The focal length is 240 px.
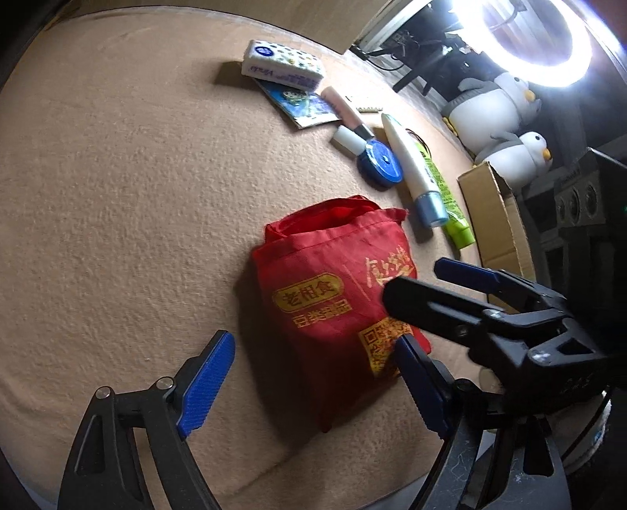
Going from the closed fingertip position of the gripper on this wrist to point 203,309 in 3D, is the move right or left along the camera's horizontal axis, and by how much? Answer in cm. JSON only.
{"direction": "left", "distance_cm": 5.8}

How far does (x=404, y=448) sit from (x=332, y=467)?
0.249 ft

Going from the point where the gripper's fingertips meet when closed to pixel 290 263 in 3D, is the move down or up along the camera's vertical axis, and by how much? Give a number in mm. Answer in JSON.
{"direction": "up", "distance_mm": 37}

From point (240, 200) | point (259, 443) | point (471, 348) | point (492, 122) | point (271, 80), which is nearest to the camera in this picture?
point (471, 348)

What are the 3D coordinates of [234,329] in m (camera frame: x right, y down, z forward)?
(-0.043, 0.033, 0.122)

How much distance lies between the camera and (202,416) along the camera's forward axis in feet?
0.23

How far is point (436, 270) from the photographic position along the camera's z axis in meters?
0.18

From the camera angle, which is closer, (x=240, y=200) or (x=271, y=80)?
(x=240, y=200)

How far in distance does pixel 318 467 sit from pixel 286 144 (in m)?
0.23

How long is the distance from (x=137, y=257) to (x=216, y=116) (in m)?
0.12

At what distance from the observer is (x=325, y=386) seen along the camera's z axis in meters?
0.11

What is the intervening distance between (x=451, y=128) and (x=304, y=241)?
1.828ft

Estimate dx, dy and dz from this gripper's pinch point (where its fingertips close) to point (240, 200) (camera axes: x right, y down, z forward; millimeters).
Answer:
(-46, -76, 11)

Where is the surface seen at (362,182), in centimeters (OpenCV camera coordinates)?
(4.2, -7.5, 20.2)

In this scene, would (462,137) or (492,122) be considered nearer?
(492,122)

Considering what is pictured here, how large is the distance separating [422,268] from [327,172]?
0.12m

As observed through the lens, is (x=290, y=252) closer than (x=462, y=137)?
Yes

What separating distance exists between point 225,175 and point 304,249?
0.07 meters

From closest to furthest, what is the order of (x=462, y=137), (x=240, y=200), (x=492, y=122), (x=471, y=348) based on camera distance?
(x=471, y=348)
(x=240, y=200)
(x=492, y=122)
(x=462, y=137)

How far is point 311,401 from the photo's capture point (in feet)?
0.43

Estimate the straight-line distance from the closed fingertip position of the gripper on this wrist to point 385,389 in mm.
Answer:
84

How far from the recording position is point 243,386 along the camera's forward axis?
0.12m

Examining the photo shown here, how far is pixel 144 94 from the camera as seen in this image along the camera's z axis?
0.382ft

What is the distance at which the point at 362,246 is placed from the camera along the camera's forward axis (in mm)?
125

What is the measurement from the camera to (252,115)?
0.530 ft

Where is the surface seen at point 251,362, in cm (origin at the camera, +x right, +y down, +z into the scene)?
(-3.4, 5.2, 12.1)

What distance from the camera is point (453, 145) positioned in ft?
1.30
